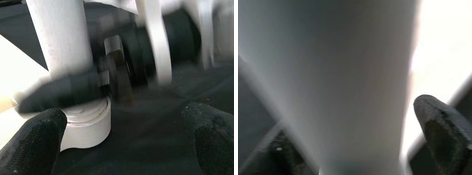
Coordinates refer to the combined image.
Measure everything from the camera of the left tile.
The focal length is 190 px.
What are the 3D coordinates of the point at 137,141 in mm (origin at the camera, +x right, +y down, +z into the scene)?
(24, 65, 226)

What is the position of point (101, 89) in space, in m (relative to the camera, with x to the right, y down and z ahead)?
(-0.012, 0.001, 0.139)

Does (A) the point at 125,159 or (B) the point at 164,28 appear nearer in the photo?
(B) the point at 164,28

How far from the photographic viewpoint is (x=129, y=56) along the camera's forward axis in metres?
0.133

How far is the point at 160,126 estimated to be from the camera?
242mm

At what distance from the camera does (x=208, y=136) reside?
0.077 metres

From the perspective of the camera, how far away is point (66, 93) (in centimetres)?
13.6

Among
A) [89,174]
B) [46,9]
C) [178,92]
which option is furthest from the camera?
[178,92]

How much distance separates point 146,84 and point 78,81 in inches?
2.07

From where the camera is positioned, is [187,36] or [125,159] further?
[125,159]

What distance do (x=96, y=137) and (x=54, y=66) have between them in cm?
10.4

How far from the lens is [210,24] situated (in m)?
0.125

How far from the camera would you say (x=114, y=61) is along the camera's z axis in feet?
0.435

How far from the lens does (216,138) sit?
0.072m

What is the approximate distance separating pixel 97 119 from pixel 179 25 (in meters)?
0.118

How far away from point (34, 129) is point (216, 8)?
4.97 inches

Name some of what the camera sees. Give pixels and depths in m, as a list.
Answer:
- round socket collar (90, 123): 0.193 m

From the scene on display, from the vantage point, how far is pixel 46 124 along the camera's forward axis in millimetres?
77
